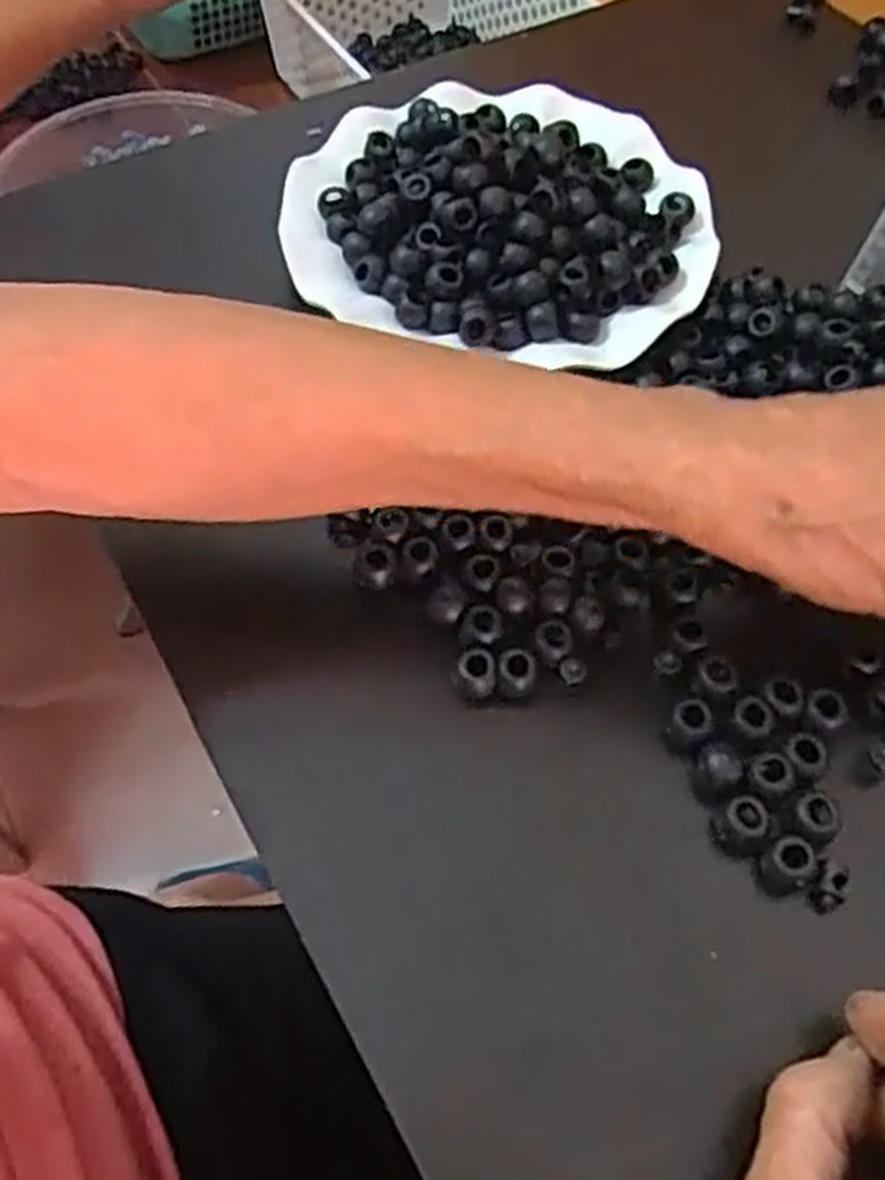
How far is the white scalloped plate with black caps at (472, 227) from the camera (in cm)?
44.0
